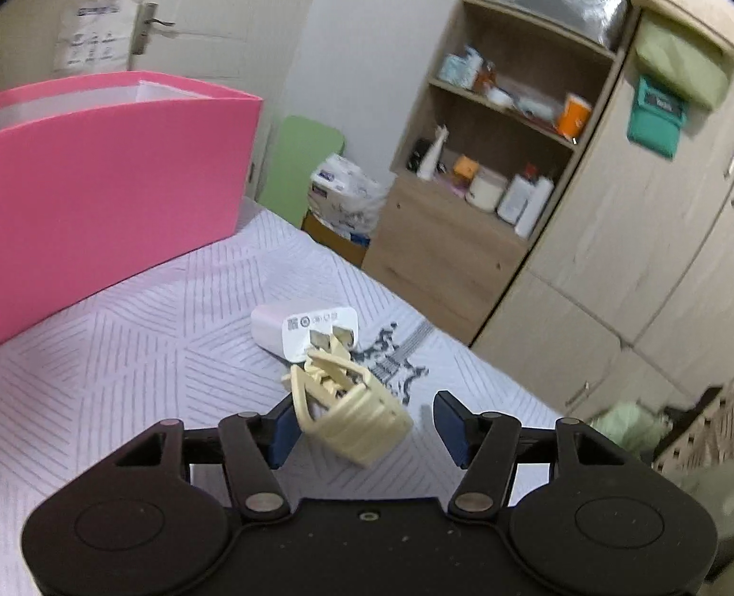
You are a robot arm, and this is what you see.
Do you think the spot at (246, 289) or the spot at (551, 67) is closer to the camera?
The spot at (246, 289).
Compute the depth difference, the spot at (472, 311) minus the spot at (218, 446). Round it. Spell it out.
Ninety-eight centimetres.
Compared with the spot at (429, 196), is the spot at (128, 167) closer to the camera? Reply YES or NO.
YES.
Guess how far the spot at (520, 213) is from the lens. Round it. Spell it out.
Ninety-six centimetres.
